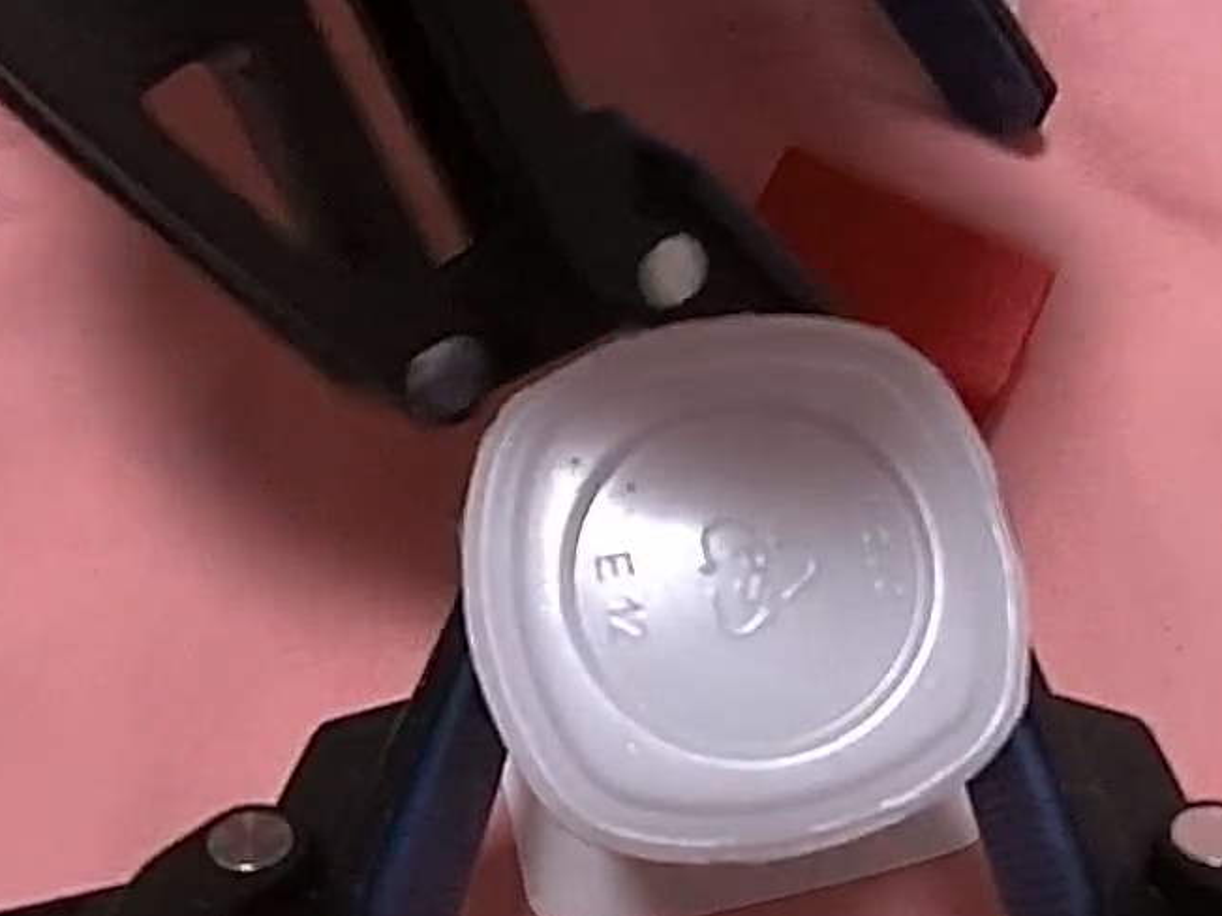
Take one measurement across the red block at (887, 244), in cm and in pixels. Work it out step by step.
True size ≈ 3.9 cm
Edges: (781, 160), (1025, 354)
Size in the image = √((1025 - 781)² + (354 - 160)²) = 312 px
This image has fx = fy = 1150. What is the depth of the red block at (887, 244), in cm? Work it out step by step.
Distance = focal length · true size / size in the image = 1150 · 3.9 / 312 = 14.4 cm
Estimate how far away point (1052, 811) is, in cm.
8.2
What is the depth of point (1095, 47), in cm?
17.0
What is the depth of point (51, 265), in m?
0.152
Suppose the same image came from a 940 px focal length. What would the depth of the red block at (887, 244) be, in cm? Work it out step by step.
Distance = focal length · true size / size in the image = 940 · 3.9 / 312 = 11.8 cm
